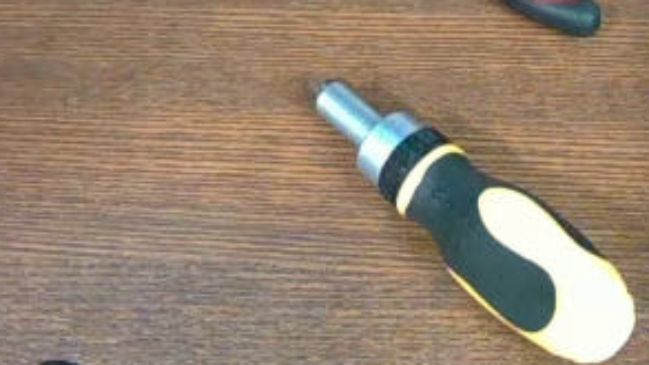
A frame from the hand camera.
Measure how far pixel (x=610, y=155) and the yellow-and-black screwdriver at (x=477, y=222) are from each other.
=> 6.2 centimetres
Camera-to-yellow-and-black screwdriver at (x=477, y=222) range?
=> 17.7 centimetres
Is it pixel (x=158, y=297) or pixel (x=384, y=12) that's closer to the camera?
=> Pixel (x=158, y=297)
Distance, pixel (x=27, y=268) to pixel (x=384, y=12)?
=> 13.8 centimetres
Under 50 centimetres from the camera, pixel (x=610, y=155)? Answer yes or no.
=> Yes
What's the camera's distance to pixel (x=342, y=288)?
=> 20.6 centimetres
